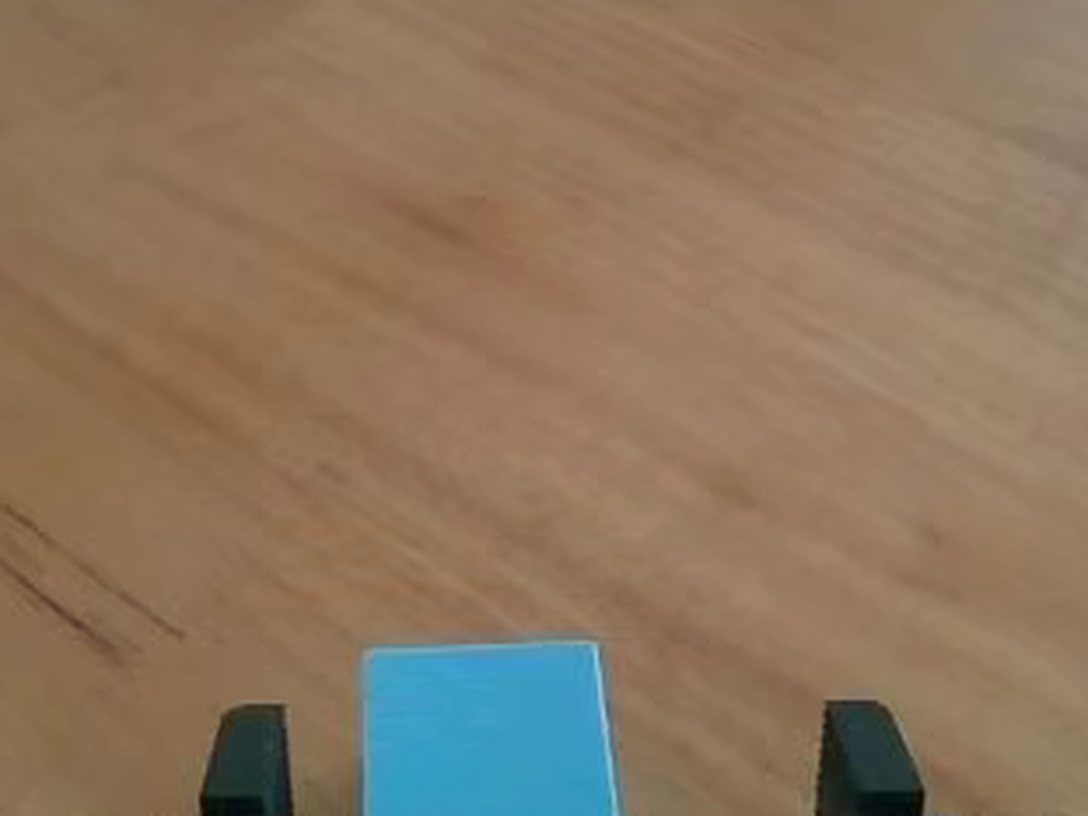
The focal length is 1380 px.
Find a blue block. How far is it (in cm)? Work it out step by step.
Location: (491, 782)
Endpoints: (366, 805), (617, 795)
Size in pixels = sqrt((617 - 366)^2 + (805 - 795)^2) = 251 px
True size ≈ 3.0 cm
Depth = focal length * true size / size in pixels = 1380 * 3.0 / 251 = 16.5 cm
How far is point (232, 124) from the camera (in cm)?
28.9
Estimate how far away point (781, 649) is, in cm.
20.7
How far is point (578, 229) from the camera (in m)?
0.266
